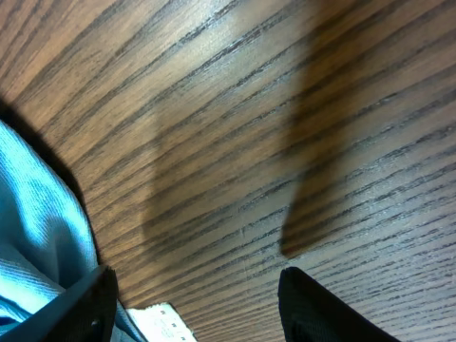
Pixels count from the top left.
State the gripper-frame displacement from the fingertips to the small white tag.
1.7 centimetres left, 4.7 centimetres down and 2.4 centimetres forward
